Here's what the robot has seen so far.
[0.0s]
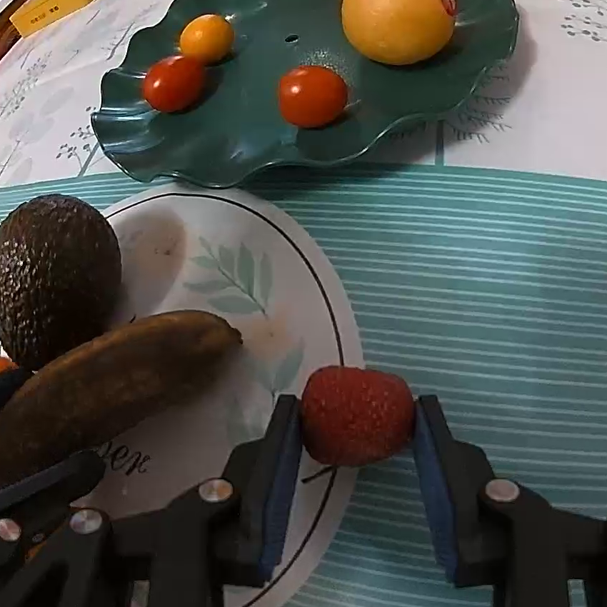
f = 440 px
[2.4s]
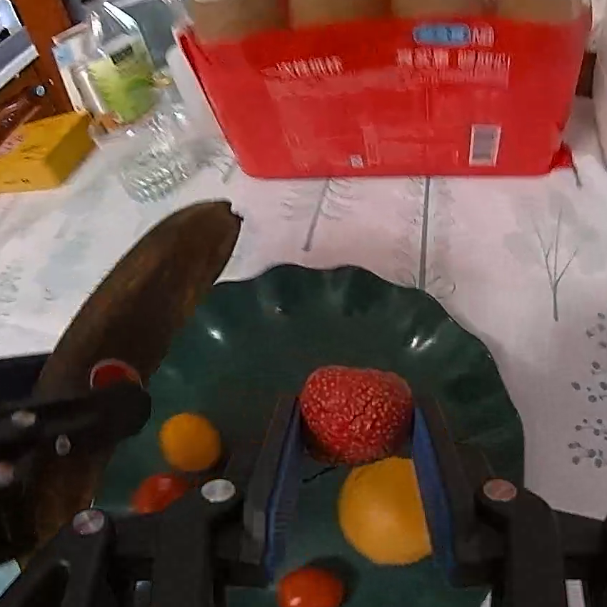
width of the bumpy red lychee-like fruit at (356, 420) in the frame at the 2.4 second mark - 0.029 m
